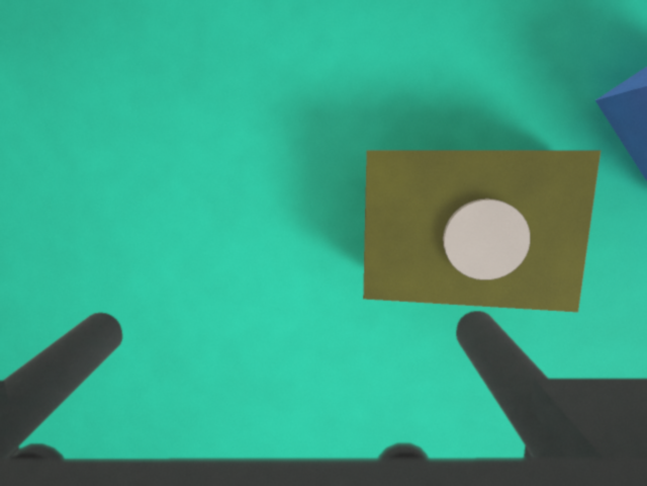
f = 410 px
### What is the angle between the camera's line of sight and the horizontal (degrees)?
74 degrees.

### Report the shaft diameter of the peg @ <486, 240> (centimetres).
4.8 centimetres.

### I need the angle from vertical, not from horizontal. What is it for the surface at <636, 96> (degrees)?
0 degrees.

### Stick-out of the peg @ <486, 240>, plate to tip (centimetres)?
0.7 centimetres.

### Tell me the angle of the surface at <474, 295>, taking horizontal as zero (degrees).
0 degrees.

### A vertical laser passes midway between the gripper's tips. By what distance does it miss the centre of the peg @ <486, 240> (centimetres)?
8.1 centimetres.

